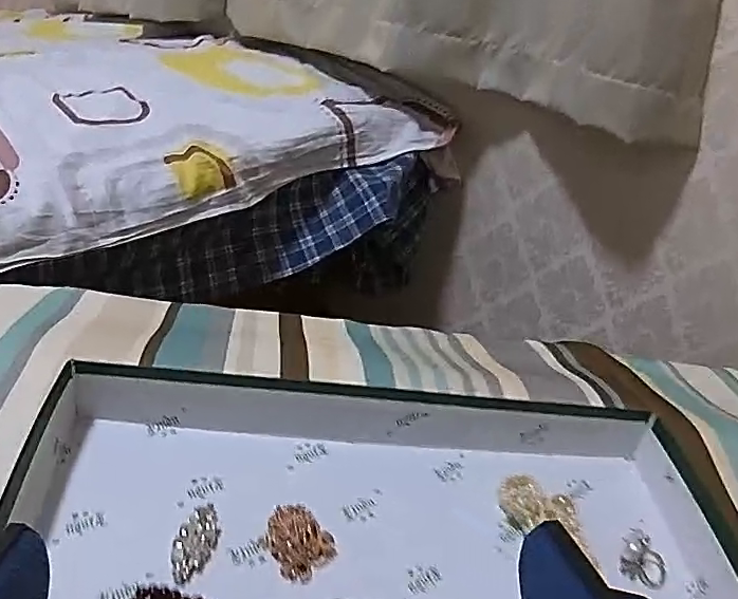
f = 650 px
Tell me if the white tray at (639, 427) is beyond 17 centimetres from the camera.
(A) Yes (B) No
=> (A) Yes
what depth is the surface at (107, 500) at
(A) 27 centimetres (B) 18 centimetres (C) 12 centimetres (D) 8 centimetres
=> (A) 27 centimetres
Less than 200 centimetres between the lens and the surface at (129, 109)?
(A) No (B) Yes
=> (B) Yes
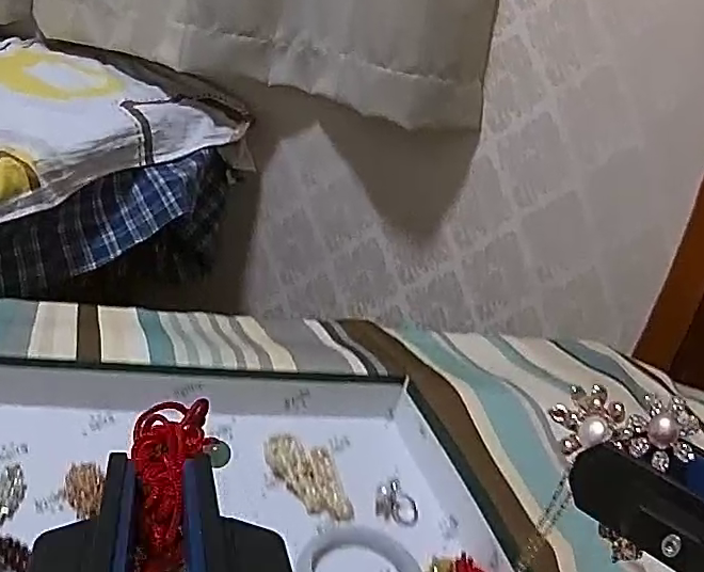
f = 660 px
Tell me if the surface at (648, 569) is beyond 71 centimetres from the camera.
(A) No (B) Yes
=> (A) No
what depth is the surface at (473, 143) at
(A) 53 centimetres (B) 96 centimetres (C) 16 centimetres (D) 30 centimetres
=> (B) 96 centimetres
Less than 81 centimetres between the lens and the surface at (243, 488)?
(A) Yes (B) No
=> (A) Yes
